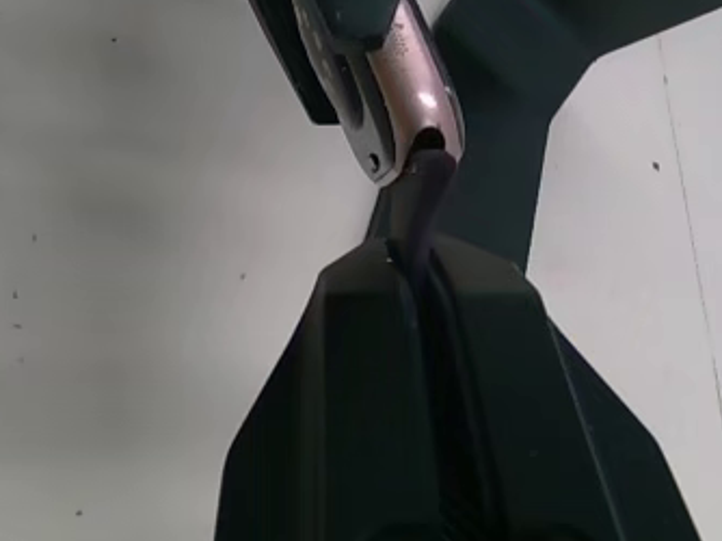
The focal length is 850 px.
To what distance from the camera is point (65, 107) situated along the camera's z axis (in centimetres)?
16.1

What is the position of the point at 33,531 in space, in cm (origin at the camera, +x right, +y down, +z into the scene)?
(-5.6, 4.4, 14.6)

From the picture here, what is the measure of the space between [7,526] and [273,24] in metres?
0.10

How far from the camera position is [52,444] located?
150 mm

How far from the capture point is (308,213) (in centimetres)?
19.7

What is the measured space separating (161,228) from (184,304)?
1.6cm

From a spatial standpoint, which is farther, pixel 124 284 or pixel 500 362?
pixel 124 284

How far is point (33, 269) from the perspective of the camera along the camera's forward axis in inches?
5.99

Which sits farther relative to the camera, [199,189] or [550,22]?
[550,22]

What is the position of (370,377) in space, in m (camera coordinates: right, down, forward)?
(0.001, 0.008, 0.069)

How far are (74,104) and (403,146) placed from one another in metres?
0.10

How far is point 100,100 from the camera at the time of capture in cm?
16.5

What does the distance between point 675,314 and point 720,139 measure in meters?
0.09

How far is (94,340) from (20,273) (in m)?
0.02

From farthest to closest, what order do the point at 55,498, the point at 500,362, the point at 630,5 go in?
the point at 630,5 → the point at 55,498 → the point at 500,362

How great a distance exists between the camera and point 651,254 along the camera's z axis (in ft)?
0.98

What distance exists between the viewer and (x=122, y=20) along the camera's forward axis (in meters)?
0.17

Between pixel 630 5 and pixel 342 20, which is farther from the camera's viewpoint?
pixel 630 5

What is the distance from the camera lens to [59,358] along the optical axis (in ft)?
0.50

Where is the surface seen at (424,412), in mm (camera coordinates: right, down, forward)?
(5, 11, 67)

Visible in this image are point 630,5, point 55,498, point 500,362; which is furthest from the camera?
point 630,5

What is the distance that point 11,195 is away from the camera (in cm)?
15.1

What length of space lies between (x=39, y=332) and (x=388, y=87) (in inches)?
3.71
